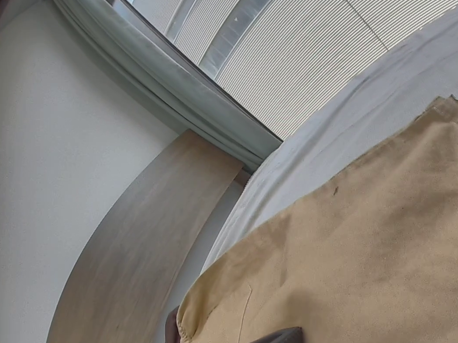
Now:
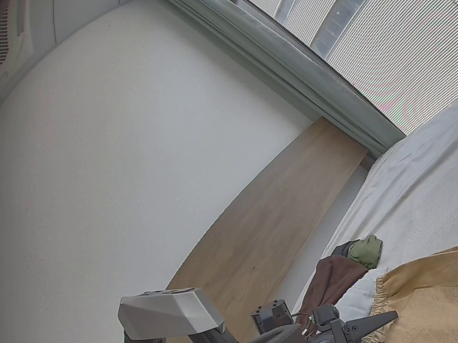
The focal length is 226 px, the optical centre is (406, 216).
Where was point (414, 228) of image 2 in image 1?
hidden
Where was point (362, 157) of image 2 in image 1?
[236, 173]
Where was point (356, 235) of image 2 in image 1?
hidden
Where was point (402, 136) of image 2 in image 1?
[279, 144]
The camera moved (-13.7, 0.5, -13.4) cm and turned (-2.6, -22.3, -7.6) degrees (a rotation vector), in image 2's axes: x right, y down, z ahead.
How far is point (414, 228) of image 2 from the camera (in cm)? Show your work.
In image 1: hidden, so can't triangulate
Estimated depth ≈ 53.7 cm
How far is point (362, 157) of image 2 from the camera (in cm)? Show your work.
In image 1: (236, 173)
Lens distortion: too large to triangulate
Estimated depth ≈ 141.3 cm
